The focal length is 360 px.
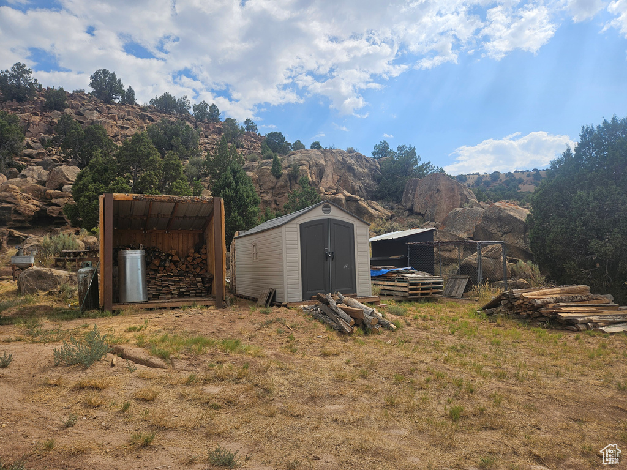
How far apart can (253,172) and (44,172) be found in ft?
60.0

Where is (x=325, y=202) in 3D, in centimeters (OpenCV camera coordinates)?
(37, -99, 1109)

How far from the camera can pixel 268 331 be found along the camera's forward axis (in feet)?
24.0

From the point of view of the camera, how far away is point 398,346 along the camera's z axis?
6836 millimetres

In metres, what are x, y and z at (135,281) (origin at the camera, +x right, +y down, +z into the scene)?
(-4.84, 1.27, 9.73)

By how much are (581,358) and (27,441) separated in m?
7.78

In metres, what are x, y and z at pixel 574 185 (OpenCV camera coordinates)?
(10.67, -2.01, 14.67)

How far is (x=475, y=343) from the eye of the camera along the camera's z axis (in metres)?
7.27

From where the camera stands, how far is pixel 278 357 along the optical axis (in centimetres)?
563

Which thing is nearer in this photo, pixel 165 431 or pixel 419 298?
pixel 165 431

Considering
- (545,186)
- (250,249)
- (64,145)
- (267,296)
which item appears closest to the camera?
(267,296)

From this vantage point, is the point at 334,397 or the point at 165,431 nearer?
the point at 165,431

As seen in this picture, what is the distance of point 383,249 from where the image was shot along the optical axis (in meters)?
19.0

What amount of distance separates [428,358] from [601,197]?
12.1 meters

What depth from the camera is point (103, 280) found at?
339 inches

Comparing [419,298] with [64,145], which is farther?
[64,145]

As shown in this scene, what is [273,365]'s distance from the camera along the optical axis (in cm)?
520

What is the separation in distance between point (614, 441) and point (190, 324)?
22.0ft

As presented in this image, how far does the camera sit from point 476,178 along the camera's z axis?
188 feet

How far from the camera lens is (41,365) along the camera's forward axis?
4.22m

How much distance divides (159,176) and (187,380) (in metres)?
24.0

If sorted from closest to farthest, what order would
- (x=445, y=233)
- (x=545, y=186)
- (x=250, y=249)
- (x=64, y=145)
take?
(x=250, y=249) → (x=545, y=186) → (x=445, y=233) → (x=64, y=145)

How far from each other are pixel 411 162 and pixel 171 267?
37.3 meters
